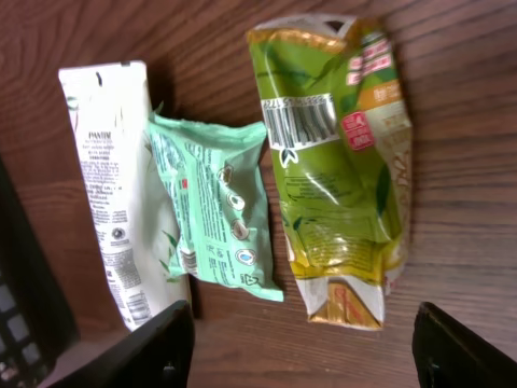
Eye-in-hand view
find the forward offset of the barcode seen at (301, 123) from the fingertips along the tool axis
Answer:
Projected onto the approach axis, the distance from the fingertips to the barcode seen at (301, 123) comes to 0.058 metres.
